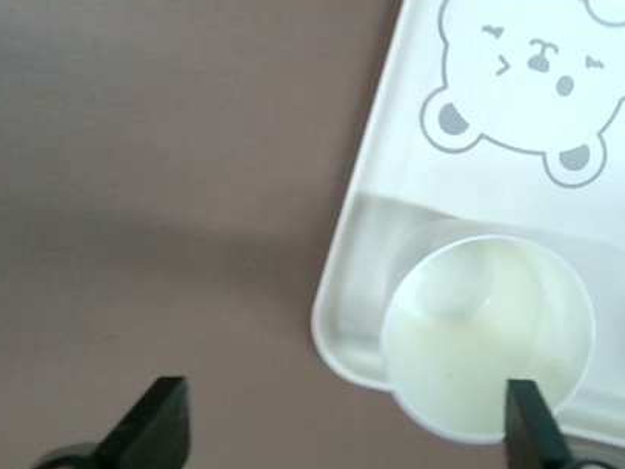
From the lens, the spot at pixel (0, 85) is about 27.8 cm away.
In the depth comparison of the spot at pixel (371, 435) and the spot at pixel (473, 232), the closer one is the spot at pixel (473, 232).
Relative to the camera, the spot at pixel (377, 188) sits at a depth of 27.5 cm.
